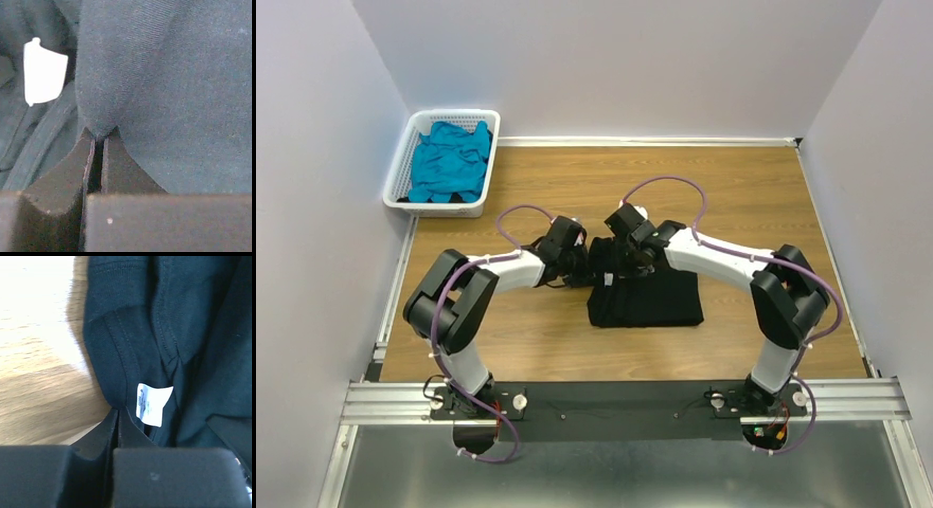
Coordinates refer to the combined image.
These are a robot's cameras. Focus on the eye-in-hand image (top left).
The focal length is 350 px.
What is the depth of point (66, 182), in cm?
8.7
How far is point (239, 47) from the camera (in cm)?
15.7
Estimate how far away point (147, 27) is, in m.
0.13
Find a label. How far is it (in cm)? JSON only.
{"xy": [45, 70], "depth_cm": 18.3}
